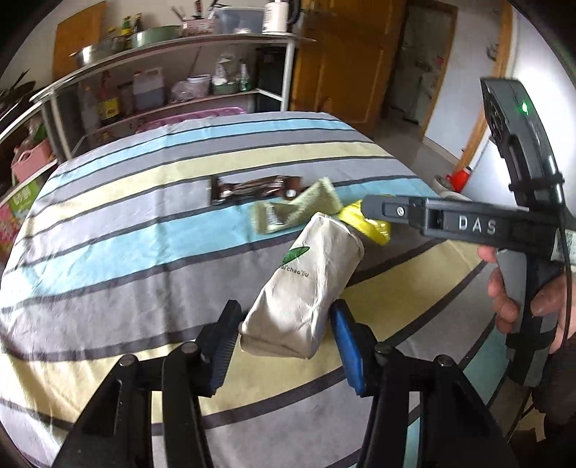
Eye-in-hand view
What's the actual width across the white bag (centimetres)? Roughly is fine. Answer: Looks like 3 centimeters.
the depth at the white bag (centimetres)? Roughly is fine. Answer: Depth: 9 centimeters.
